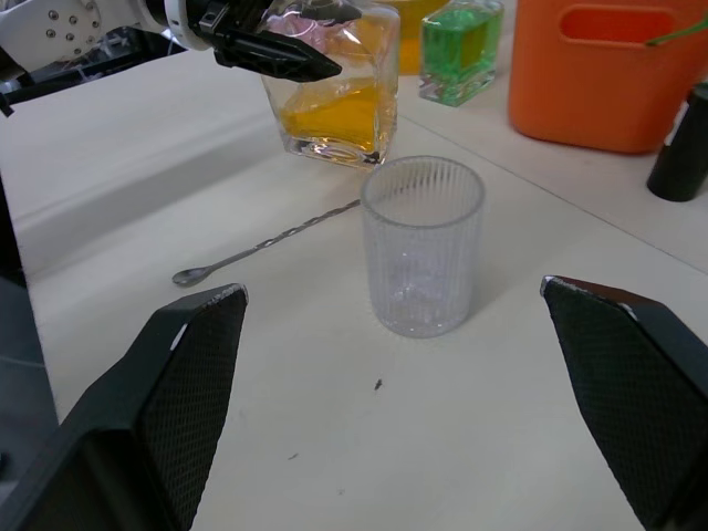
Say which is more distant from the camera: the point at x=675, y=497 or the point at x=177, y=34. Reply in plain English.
The point at x=177, y=34 is more distant.
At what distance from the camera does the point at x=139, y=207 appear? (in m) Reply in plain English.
It's 0.405 m away.
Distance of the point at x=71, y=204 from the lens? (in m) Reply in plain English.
The depth is 0.415 m.
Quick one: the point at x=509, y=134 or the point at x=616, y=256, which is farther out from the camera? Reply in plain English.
I think the point at x=509, y=134.
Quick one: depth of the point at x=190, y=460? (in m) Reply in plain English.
0.071 m or so.
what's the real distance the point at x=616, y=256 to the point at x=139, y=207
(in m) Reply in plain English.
Approximately 0.405 m.
